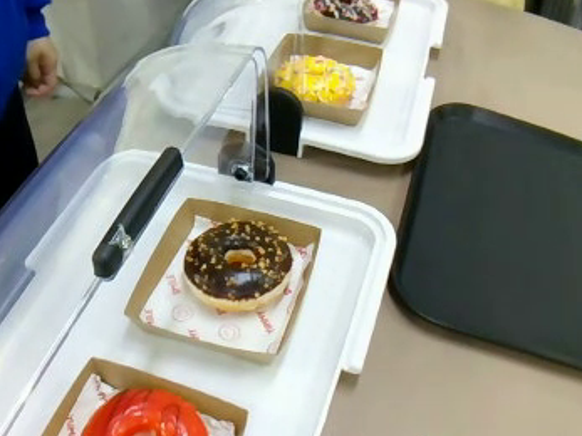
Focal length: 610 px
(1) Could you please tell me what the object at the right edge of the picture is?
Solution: An empty black tray
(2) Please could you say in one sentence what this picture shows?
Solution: The picture shows decorated donuts in cardboard boxes on white trays with clear covers, next to an empty black tray.
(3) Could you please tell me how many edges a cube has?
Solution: A cube has 12 edges.
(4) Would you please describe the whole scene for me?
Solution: Several donuts with different toppings sit in small cardboard boxes on white trays, with clear plastic covers beside them. An empty black tray rests on the brownish surface to the right. In the upper left, part of a person in blue is visible, with one hand showing.
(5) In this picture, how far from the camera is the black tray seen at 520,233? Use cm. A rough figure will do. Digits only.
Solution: 61
